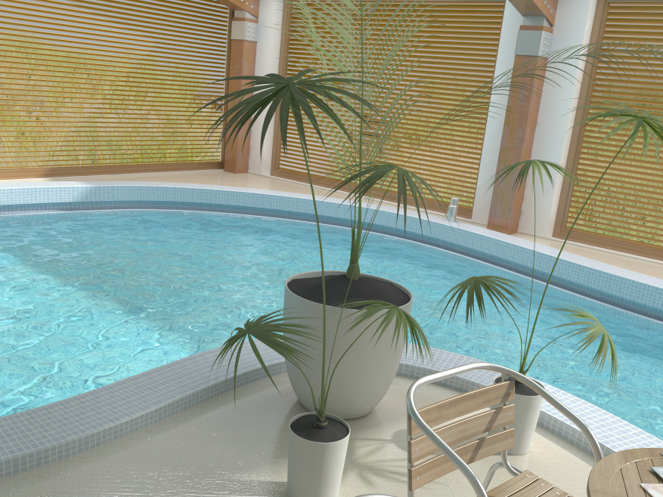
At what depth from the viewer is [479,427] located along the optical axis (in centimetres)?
235

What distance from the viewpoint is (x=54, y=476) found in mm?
2691

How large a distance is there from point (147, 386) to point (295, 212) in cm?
624

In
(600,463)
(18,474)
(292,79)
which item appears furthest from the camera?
(18,474)

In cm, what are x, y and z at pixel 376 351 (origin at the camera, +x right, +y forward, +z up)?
(22, 322, -50)

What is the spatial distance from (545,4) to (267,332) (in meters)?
6.82

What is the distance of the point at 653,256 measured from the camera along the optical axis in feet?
26.4

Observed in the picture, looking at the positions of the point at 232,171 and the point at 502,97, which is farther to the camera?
the point at 232,171

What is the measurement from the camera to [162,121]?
16.1 meters

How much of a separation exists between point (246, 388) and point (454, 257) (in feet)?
16.6

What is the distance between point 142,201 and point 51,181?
119 cm

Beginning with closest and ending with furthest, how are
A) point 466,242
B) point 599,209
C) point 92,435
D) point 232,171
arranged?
1. point 92,435
2. point 466,242
3. point 232,171
4. point 599,209

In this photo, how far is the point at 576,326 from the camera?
20.0 ft

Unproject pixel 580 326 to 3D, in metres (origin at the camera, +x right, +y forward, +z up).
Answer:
(2.25, 6.11, -0.71)

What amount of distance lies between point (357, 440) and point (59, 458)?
135 centimetres

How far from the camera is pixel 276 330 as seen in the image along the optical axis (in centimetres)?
247

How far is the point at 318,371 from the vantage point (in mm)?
3242

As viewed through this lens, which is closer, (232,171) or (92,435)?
(92,435)

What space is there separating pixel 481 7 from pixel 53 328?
23.5 ft

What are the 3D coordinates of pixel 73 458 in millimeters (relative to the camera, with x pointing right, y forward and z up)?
(-1105, 2836, -900)

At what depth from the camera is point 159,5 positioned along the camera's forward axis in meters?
10.5

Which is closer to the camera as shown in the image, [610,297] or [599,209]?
[610,297]

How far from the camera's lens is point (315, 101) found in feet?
6.70
